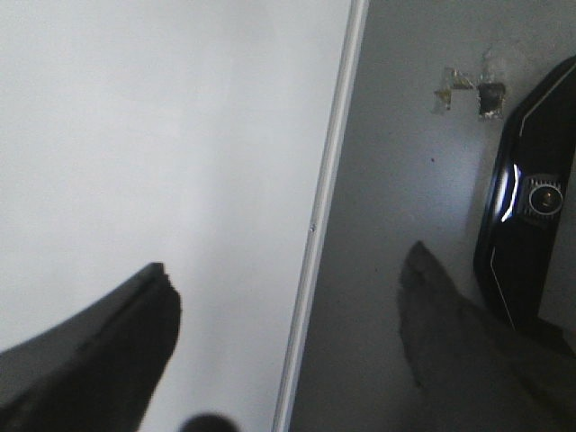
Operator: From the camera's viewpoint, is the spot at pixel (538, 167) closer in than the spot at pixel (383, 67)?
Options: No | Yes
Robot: Yes
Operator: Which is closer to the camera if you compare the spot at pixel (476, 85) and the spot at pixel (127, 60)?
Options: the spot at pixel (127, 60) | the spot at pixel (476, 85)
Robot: the spot at pixel (127, 60)
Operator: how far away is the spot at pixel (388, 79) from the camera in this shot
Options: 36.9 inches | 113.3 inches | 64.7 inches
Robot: 36.9 inches
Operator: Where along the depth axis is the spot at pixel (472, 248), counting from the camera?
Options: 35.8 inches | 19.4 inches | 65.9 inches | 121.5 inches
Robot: 35.8 inches
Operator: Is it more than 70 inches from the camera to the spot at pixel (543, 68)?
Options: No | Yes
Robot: No
